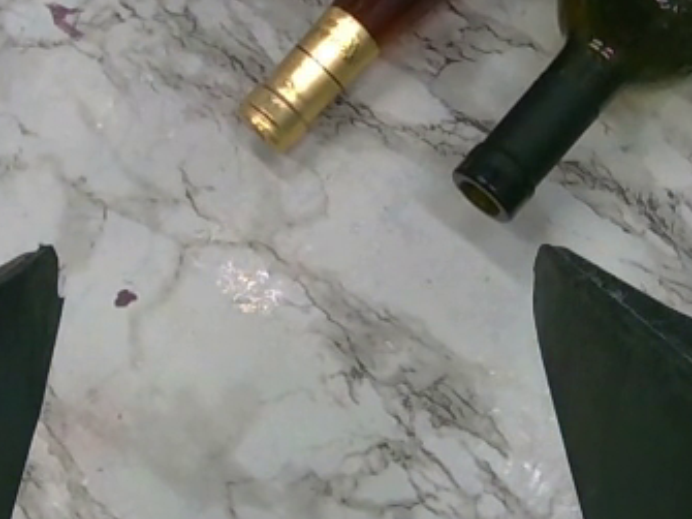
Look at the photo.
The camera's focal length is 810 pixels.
the gold cap near x=315, y=75 less than 9 centimeters from the end effector fingertips No
8.1 centimeters forward along the gripper axis — would that still leave it short of the black-necked bottle near x=567, y=106? Yes
Looking at the gripper, is the black-necked bottle near x=567, y=106 off to its left or its right? Use a full sentence. To grasp the black-necked bottle near x=567, y=106, the jaws have to slide right.
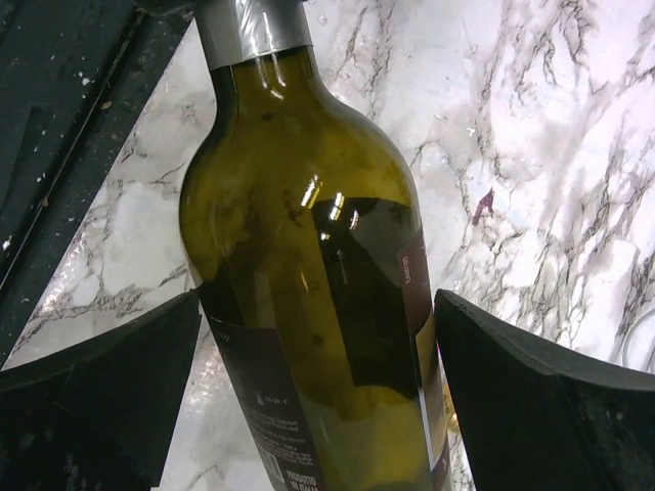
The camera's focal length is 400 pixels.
the bottle near x=308, y=256 less than 8 centimeters from the end effector fingertips Yes
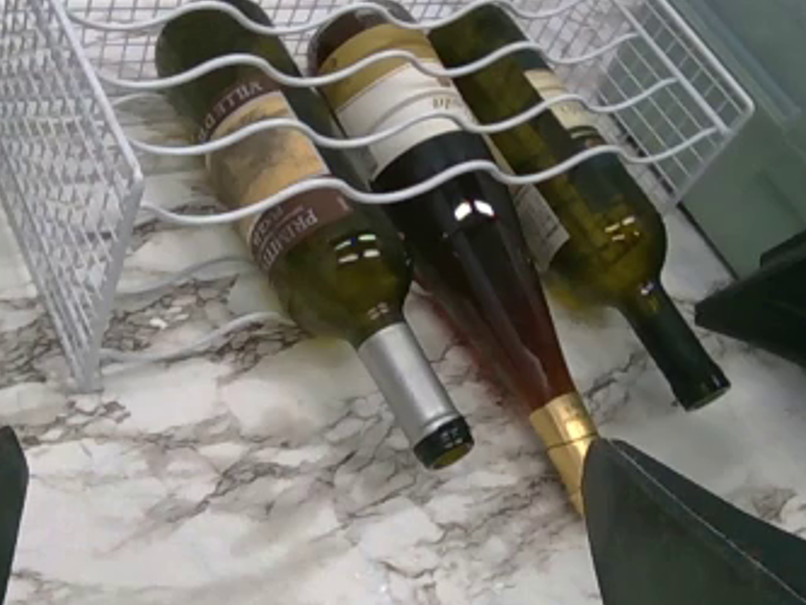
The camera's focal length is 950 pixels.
the dark cap near x=686, y=364 less than 60 centimeters from the end effector fingertips Yes
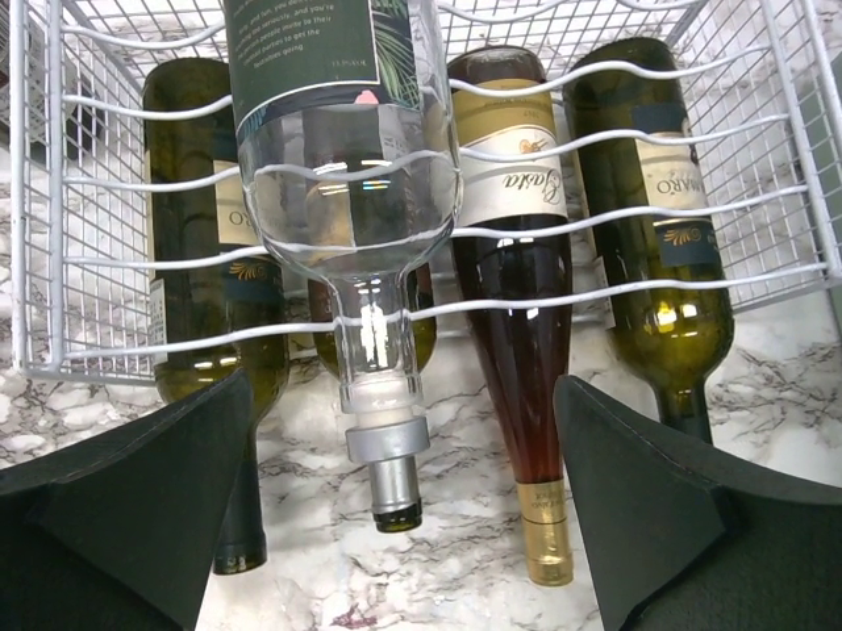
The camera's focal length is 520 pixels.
the dark green bottle near x=198, y=305 less than 9 centimeters from the end effector fingertips No
